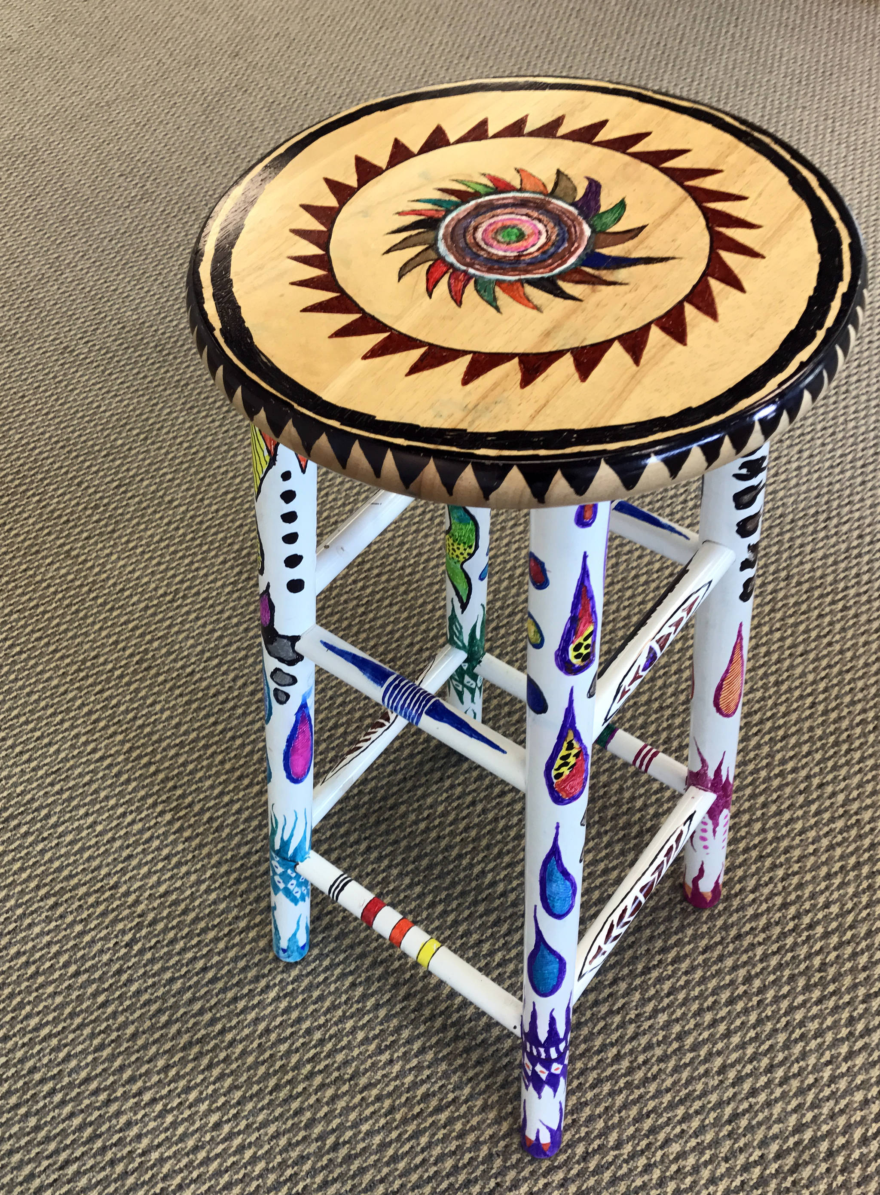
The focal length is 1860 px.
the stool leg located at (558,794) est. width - 0.04 m
